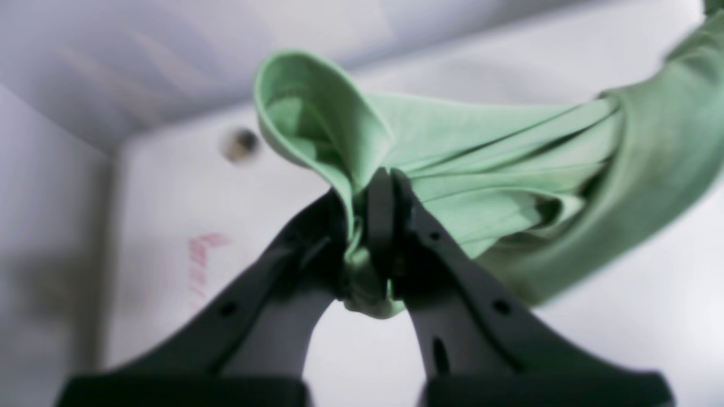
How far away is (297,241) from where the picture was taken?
3.39 inches

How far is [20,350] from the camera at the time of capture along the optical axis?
1.373ft

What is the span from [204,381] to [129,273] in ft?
1.934

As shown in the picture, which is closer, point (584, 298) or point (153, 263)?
point (584, 298)

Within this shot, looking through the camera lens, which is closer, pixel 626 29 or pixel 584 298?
pixel 584 298

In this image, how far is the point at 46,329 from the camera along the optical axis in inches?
17.82

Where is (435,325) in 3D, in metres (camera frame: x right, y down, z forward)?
(0.018, 0.032, 0.081)

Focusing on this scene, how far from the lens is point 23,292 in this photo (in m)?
0.433

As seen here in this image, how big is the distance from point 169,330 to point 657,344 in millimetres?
593

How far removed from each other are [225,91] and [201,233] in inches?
9.76

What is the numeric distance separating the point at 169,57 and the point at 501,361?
1.904 ft

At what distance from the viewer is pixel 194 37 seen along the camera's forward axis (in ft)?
1.459

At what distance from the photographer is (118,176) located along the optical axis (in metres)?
0.602

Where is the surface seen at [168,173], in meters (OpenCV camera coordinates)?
(-0.372, -0.061, 0.569)

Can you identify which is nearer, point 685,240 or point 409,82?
point 685,240

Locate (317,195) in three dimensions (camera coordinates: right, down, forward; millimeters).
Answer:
(-78, -18, 472)

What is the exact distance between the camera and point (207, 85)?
0.516m

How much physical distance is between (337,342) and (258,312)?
0.355 m

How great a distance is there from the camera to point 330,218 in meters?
0.097

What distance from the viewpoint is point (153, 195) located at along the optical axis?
0.554 meters

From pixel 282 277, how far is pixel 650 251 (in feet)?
1.420
